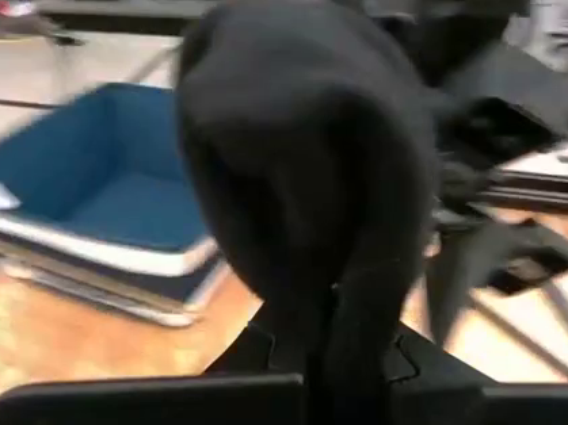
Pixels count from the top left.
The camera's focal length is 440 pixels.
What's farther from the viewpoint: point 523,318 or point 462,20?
point 523,318
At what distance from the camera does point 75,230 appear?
about 0.359 m
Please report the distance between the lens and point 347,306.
about 0.074 m
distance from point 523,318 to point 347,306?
about 0.461 m
